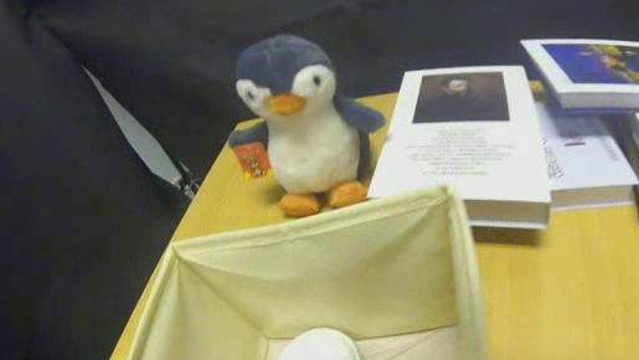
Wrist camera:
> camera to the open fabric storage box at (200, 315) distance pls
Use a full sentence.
From where the picture was taken, the open fabric storage box at (200, 315) is about 26.7 centimetres away.
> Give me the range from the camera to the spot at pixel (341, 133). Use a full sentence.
The spot at pixel (341, 133) sits 45.8 centimetres from the camera.
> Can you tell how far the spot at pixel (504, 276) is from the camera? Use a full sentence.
From the lens, the spot at pixel (504, 276) is about 34.1 centimetres away.
